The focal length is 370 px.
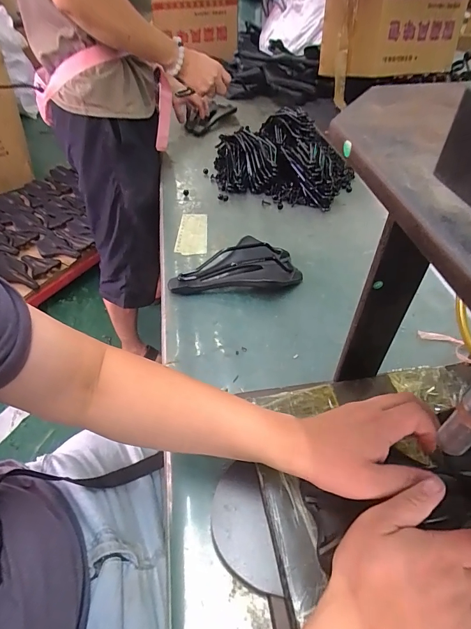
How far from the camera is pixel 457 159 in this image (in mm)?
144

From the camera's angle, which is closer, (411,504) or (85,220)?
(411,504)

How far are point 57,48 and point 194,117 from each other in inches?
19.94

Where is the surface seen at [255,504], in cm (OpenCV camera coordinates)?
(2.2, 20.3, 39.4)

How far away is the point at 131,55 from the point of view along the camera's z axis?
0.752 m

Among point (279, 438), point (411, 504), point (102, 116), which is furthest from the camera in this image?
point (102, 116)

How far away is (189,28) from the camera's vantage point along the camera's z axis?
149.9 cm

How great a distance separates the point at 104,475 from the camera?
1.686 feet

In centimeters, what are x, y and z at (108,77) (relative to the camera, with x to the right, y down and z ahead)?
(-25.3, -46.9, 72.8)

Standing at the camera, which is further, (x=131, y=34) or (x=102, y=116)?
(x=102, y=116)

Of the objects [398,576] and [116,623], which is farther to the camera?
[116,623]

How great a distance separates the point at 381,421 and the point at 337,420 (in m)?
0.041

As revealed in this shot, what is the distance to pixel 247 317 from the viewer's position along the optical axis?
604 mm

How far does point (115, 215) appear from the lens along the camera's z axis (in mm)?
942

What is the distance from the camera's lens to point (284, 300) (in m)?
0.629

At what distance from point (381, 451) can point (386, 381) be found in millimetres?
167

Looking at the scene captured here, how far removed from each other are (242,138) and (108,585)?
35.51 inches

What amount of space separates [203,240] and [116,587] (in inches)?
22.46

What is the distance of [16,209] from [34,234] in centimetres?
24.2

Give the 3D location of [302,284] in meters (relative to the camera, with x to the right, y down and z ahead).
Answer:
(0.121, -0.053, 0.660)

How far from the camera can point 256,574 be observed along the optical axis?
0.347 metres

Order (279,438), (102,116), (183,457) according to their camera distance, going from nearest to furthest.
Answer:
(279,438) → (183,457) → (102,116)

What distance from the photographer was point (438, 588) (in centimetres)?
27.2
